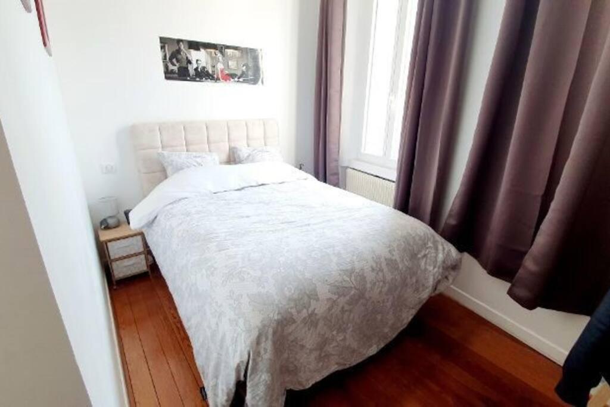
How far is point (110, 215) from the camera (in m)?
2.377
